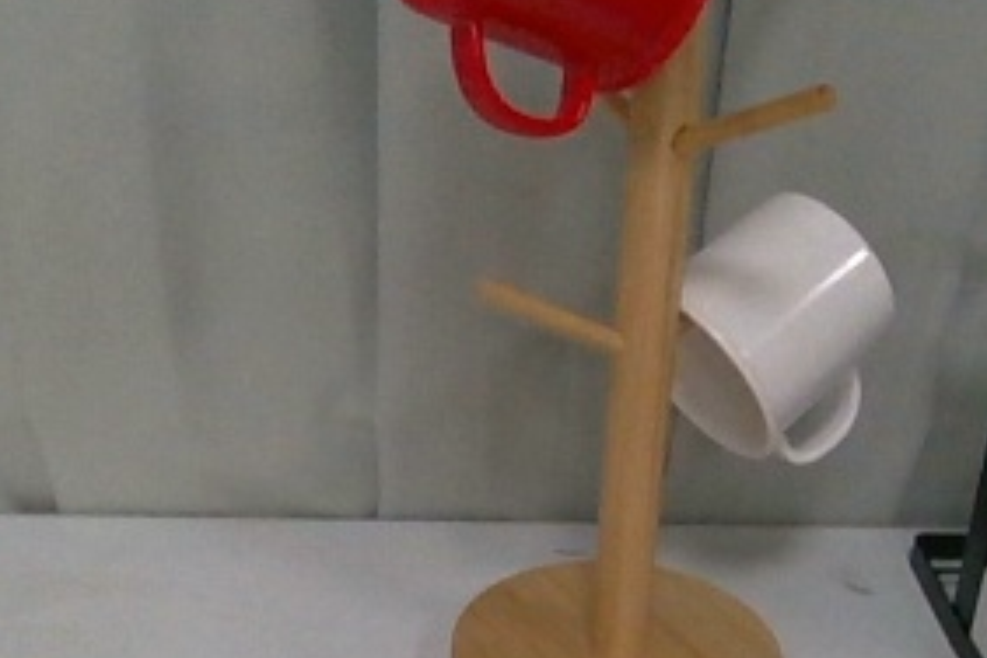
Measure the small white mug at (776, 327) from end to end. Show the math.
Physical span ≈ 9.0 cm
Endpoints: (735, 449), (819, 204)
Apparent span = √((819 − 735)² + (449 − 204)²) = 259 px
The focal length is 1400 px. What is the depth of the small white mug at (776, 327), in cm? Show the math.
Distance from the camera = focal length × physical span / apparent span = 1400 × 9.0 / 259 = 48.6 cm
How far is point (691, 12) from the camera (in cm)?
37.9
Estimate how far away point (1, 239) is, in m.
0.545
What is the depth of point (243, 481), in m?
0.622
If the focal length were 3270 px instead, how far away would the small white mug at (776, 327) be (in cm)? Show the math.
Distance from the camera = focal length × physical span / apparent span = 3270 × 9.0 / 259 = 113.6 cm
